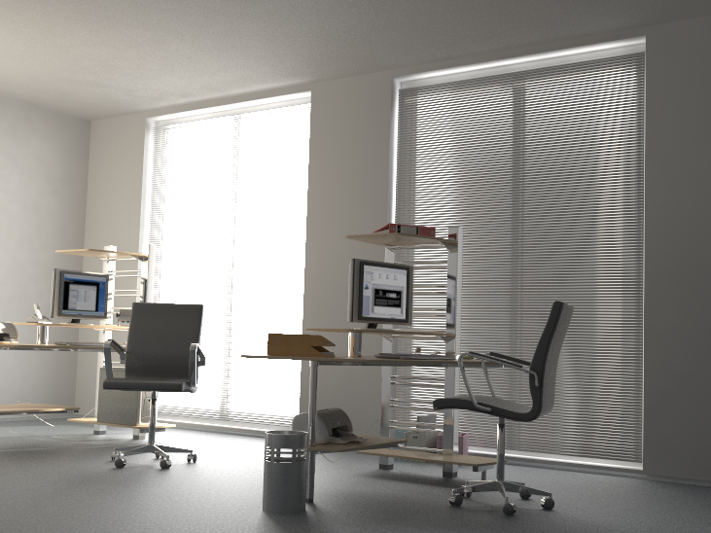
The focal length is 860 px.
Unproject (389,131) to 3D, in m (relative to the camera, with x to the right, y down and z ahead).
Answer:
(0.27, -1.07, 6.83)

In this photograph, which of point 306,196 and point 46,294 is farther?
point 46,294

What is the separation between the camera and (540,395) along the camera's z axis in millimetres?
4186

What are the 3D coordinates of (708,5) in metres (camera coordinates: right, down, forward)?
(2.21, -1.64, 5.37)

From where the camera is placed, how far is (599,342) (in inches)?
229

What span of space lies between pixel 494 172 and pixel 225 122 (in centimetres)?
289

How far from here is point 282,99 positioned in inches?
300

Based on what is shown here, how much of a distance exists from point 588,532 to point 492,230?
9.55ft

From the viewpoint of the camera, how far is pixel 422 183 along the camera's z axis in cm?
671

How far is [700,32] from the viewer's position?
18.2 feet

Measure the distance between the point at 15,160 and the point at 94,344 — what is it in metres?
2.77

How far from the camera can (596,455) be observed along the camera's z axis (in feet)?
18.8

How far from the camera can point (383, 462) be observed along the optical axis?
559cm

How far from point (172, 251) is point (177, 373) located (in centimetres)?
254

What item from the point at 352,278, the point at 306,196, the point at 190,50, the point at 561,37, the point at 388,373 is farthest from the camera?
the point at 306,196

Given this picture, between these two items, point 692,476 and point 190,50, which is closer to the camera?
point 692,476

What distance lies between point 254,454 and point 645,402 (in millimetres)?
2706

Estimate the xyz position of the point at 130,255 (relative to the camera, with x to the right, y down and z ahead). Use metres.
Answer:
(-1.79, -0.09, 6.92)

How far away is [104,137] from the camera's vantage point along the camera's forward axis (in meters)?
8.75

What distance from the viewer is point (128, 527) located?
12.0ft

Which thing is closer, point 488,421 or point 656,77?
point 656,77

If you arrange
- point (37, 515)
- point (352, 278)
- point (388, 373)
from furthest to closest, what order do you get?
point (388, 373) → point (352, 278) → point (37, 515)

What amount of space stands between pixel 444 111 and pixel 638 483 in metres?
3.08
